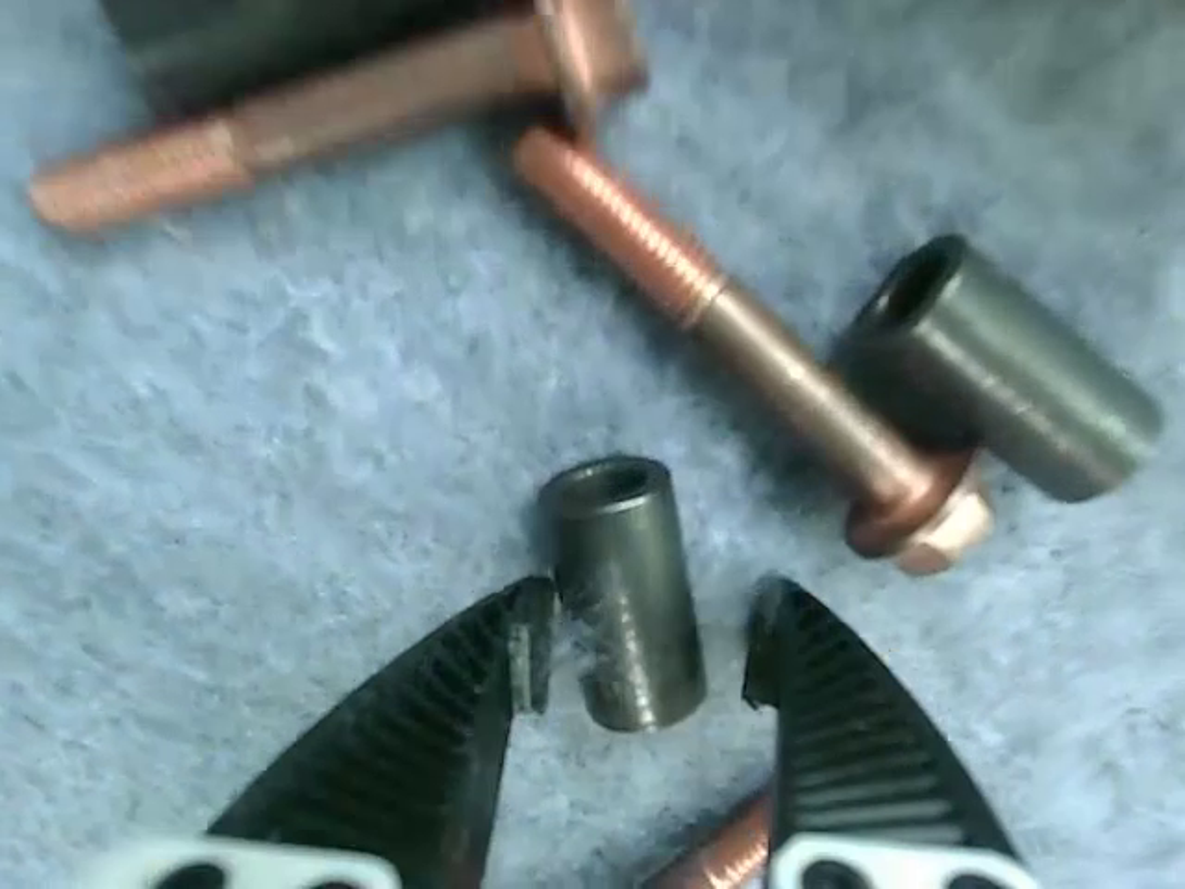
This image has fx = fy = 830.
The true length of the dark metal sleeve seen at (611, 513), not its pixel size, is 0.04 metres.
A straight line from the bolt seen at (569, 47) to the dark metal sleeve seen at (611, 513) would be 0.05 metres long.
